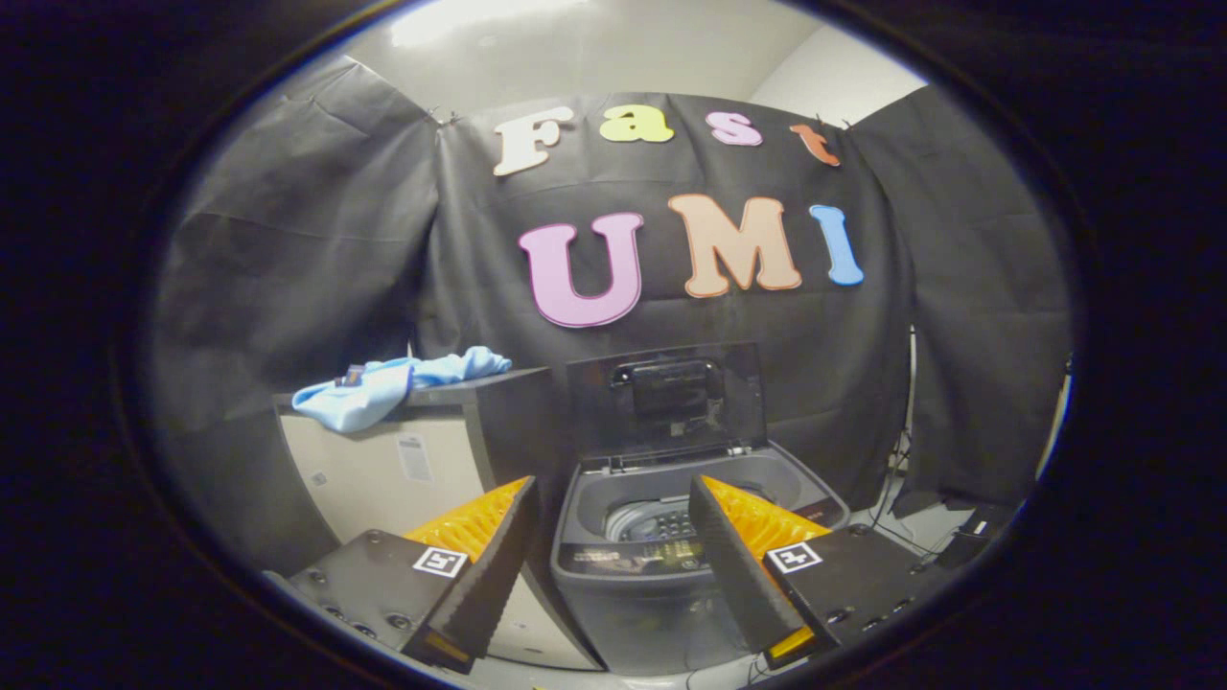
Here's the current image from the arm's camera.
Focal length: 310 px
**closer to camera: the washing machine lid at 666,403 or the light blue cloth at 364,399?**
light blue cloth

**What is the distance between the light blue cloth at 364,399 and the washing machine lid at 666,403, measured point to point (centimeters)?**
44.8

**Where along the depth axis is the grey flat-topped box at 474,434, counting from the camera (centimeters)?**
24.1

